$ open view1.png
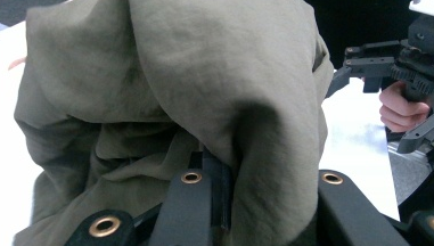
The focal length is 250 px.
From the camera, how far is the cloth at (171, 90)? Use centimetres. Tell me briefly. About 7.2cm from the camera.
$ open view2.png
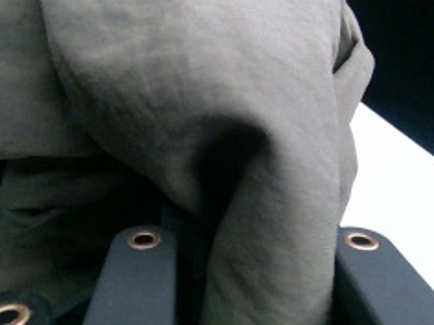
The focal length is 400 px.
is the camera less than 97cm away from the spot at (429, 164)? yes
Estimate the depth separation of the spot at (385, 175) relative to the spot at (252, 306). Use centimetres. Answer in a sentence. I'd say 61.4cm.
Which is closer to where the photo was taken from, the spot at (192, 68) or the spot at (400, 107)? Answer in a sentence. The closer one is the spot at (192, 68).
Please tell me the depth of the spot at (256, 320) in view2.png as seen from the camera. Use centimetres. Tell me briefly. Close to 6.7cm.
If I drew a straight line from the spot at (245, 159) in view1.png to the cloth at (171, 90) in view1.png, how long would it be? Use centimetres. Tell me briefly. 2.9cm
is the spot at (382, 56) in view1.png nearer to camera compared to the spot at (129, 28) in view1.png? no
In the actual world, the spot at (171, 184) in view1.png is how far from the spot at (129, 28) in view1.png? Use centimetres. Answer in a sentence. I'd say 5.3cm.
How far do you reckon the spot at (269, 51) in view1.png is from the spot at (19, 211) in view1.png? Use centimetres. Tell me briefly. About 26.7cm.
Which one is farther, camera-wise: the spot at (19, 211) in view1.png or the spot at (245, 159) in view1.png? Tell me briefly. Looks like the spot at (19, 211) in view1.png.
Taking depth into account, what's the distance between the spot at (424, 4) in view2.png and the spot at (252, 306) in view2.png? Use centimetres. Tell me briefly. Around 134.0cm.
